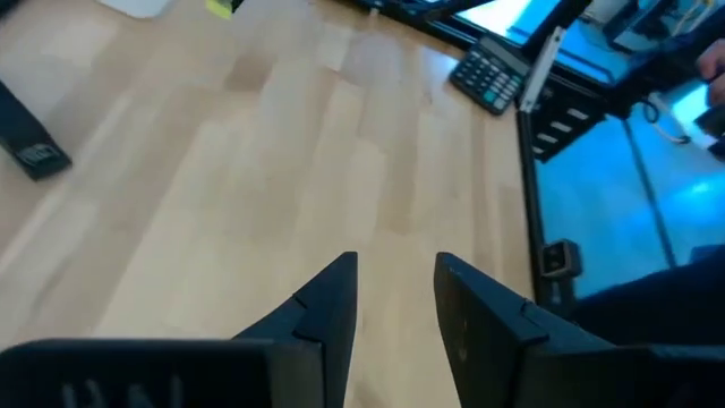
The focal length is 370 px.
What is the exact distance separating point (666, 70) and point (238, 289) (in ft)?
2.74

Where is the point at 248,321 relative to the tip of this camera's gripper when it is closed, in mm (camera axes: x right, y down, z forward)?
(-126, 93, 251)

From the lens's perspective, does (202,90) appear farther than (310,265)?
Yes

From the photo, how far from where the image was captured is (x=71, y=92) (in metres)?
0.41

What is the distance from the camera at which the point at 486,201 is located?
21.63 inches

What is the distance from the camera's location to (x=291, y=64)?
0.54 metres

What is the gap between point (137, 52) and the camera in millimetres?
461

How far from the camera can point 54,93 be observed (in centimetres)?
39.9

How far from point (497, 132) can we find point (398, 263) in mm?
334

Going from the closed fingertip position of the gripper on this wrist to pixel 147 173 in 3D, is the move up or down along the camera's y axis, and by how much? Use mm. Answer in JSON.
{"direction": "up", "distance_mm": 56}

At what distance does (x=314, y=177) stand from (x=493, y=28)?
0.51 metres

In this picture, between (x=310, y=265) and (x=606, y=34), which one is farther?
(x=606, y=34)

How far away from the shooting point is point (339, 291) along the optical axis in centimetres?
7.8

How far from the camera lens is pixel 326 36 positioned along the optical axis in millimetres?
598

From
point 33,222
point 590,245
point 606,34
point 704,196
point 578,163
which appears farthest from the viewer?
point 606,34

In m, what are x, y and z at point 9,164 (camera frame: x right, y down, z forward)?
(-0.345, -0.042, 0.351)

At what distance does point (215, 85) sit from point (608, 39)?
3.72 meters

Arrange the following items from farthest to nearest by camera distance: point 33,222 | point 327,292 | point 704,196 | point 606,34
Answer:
point 606,34
point 704,196
point 33,222
point 327,292

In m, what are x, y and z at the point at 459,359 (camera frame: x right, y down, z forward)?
(0.022, 0.036, 0.085)

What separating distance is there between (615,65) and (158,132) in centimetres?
363.3

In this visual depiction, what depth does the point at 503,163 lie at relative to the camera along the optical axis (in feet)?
1.98

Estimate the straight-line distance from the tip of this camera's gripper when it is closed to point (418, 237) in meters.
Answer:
0.37

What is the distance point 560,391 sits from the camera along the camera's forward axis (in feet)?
0.16

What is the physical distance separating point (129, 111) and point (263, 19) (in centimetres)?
25.9

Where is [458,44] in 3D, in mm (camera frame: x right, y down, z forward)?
(179, -316, 707)

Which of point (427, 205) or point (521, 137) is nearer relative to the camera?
point (427, 205)

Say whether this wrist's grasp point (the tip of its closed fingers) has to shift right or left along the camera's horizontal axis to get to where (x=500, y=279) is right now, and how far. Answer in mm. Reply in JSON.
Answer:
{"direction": "right", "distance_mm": 170}
